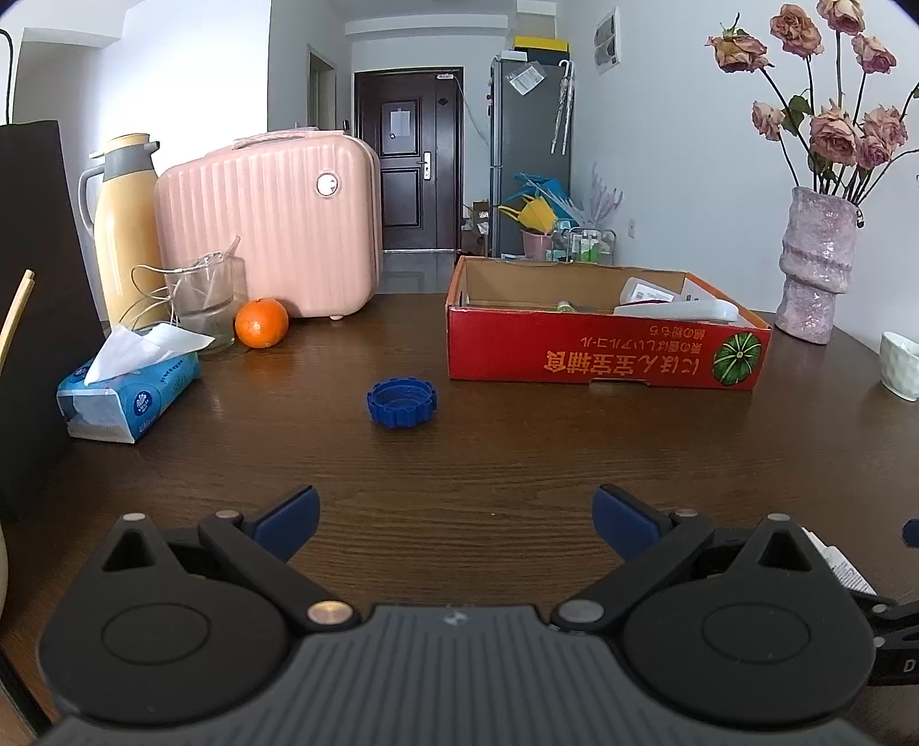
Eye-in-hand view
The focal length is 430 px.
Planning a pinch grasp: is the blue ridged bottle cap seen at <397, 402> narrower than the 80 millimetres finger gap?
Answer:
Yes
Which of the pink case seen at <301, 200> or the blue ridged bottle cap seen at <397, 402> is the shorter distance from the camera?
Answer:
The blue ridged bottle cap
